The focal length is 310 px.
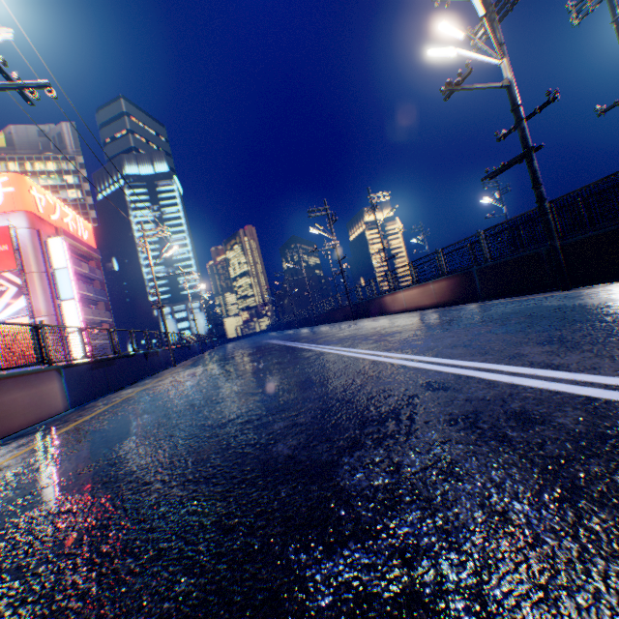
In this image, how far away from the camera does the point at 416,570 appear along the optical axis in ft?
3.45

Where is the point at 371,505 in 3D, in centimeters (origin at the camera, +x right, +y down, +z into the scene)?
(29, 92, 145)

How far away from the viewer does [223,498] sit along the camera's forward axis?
1.84 m

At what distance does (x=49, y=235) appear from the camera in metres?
34.0

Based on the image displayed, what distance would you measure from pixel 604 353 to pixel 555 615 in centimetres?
278

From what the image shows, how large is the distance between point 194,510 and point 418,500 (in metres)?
1.26

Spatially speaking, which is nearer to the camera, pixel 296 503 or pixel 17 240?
pixel 296 503

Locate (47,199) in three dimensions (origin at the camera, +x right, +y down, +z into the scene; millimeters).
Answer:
(-29718, -12469, 35156)

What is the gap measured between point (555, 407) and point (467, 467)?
0.88m

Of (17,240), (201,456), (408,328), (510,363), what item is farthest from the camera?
(17,240)

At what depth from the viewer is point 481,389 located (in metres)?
2.60

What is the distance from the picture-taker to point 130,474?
263 cm

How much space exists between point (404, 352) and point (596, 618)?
4465 millimetres

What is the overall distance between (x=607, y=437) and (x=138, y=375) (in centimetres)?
1663

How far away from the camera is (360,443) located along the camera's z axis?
213 cm

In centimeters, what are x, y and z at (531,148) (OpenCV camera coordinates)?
(601, -436, 838)

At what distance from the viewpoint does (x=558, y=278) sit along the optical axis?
857 centimetres

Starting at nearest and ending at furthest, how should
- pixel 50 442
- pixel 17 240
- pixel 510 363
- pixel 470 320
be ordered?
pixel 510 363 < pixel 50 442 < pixel 470 320 < pixel 17 240

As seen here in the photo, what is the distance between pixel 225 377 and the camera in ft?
25.5

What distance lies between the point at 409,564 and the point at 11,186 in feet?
146

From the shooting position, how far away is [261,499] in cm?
173

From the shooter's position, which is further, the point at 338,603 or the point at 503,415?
the point at 503,415

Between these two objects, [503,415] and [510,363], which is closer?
[503,415]
